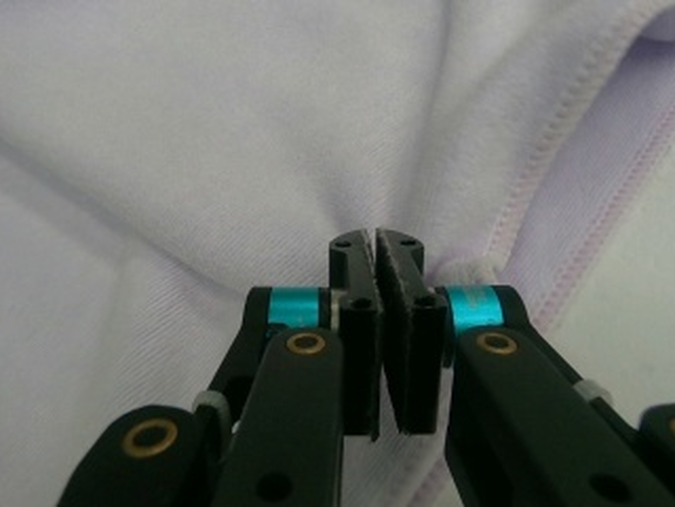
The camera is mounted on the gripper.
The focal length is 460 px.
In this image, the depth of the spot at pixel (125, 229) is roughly 5.7 inches.
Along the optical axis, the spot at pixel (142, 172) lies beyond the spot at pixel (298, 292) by 2.5 inches.
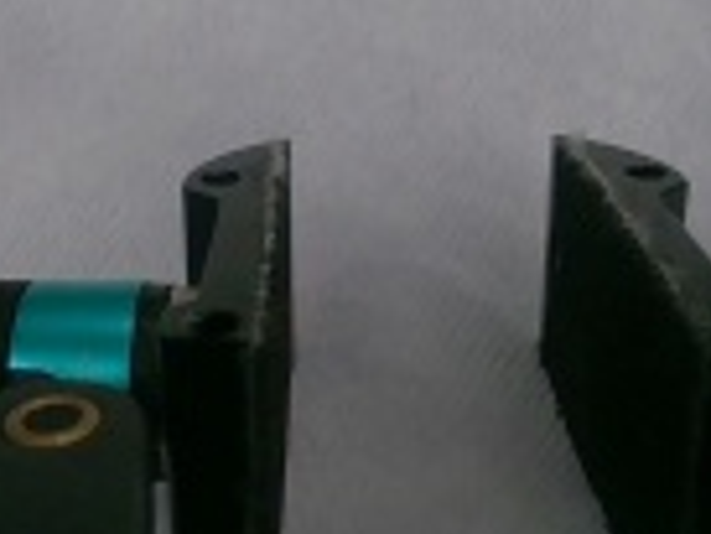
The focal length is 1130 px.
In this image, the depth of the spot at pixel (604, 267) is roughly 3.5 inches.
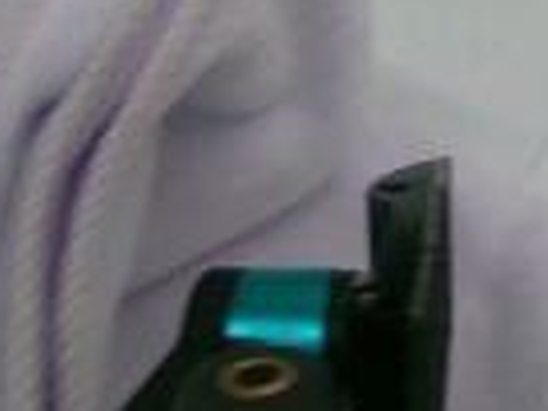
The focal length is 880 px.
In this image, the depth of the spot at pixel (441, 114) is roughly 8.2 inches.
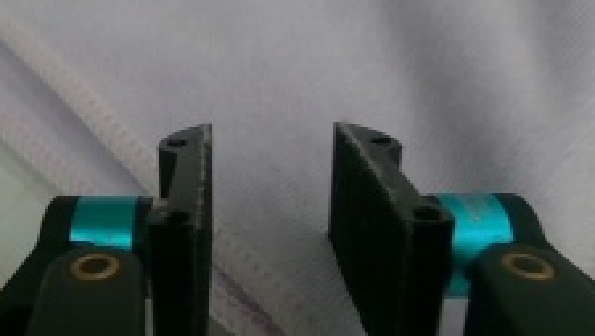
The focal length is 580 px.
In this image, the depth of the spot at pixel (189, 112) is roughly 5.4 inches.
